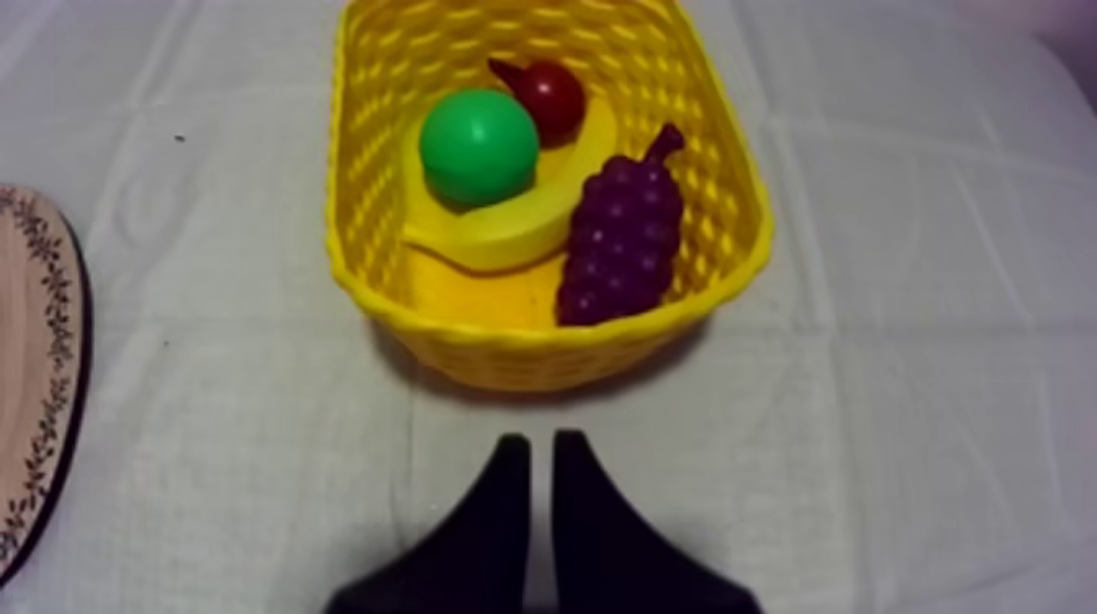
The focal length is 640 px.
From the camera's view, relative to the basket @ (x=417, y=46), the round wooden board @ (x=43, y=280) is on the left.
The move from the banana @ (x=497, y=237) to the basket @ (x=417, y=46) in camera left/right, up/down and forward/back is 49 mm left, 112 mm up and 14 mm forward.
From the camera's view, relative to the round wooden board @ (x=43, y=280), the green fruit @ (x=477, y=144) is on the right.
